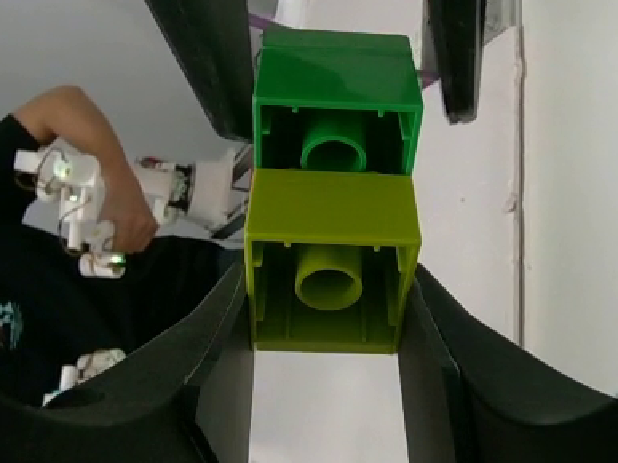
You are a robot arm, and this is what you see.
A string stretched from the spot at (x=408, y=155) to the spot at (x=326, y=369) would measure 53.3 cm.
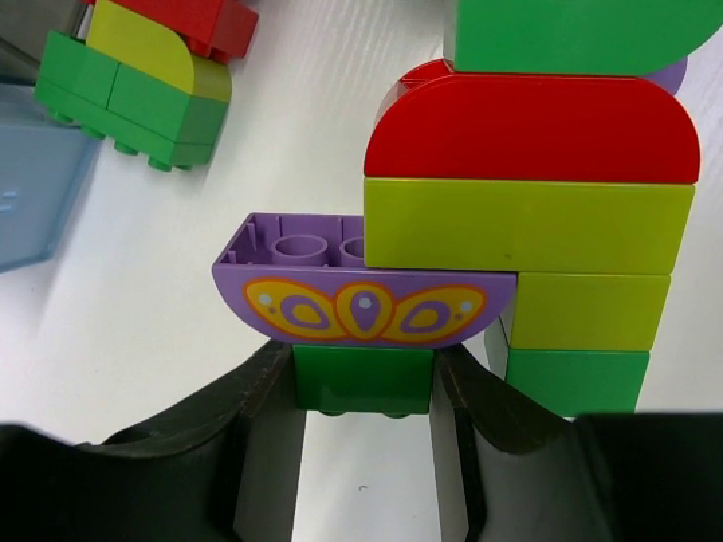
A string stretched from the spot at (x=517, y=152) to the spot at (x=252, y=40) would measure 16.5 cm.
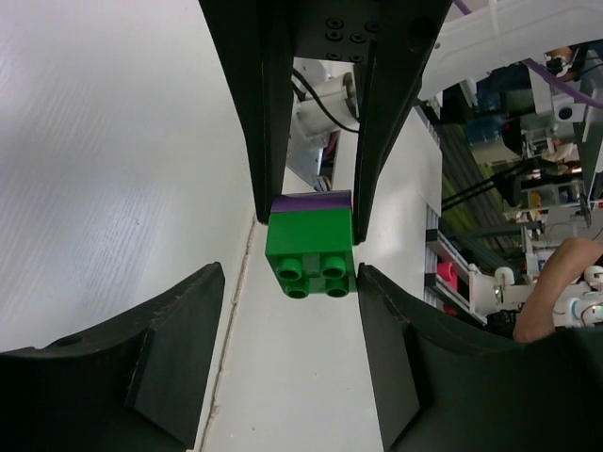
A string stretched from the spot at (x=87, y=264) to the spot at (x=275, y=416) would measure 25.4 cm.
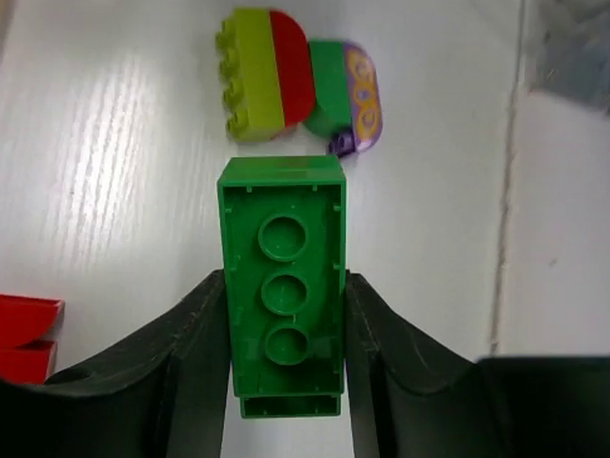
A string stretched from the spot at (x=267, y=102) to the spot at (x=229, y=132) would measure 3.4 cm.
